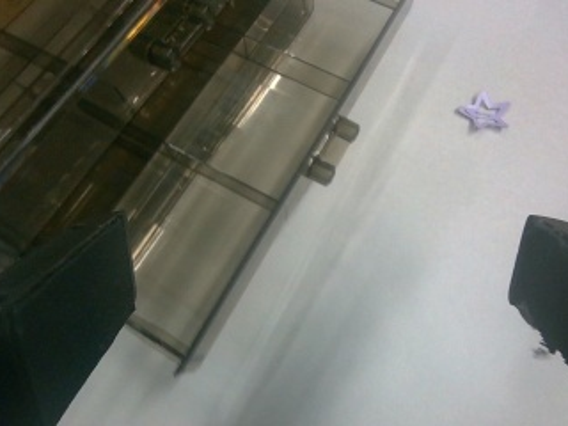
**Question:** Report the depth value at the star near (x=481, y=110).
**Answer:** 233mm, roughly.

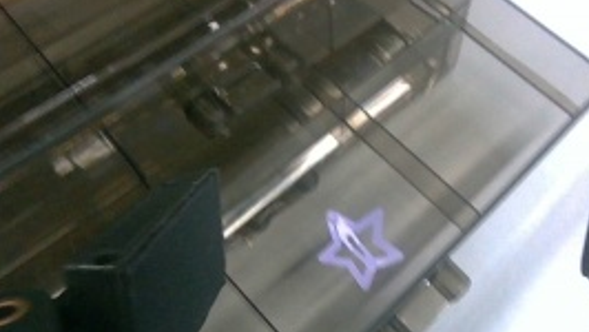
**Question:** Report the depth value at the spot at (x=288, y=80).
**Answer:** 140mm, roughly.

